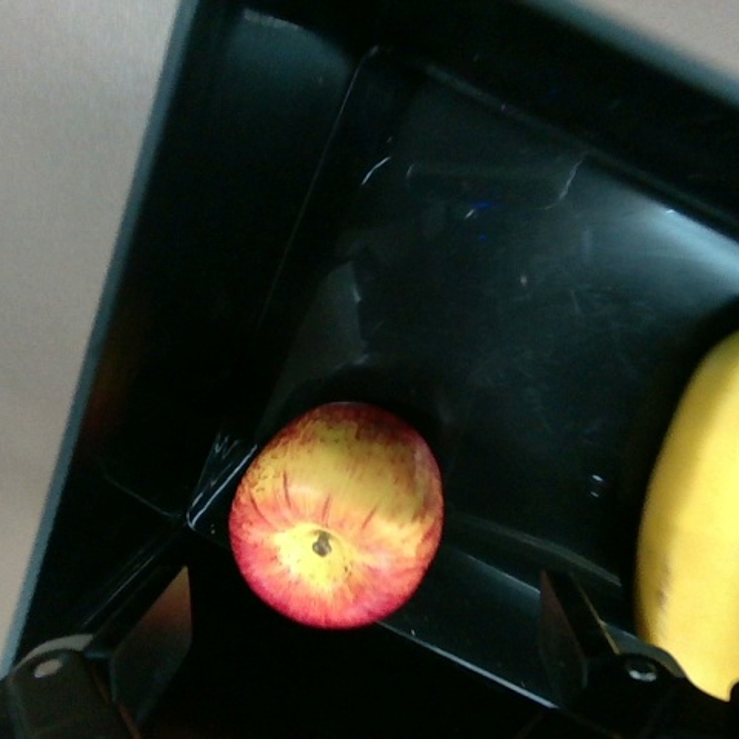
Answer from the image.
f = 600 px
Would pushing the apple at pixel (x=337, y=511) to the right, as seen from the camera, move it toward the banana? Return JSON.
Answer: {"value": "yes"}
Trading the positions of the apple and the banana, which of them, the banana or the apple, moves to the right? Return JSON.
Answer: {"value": "the apple"}
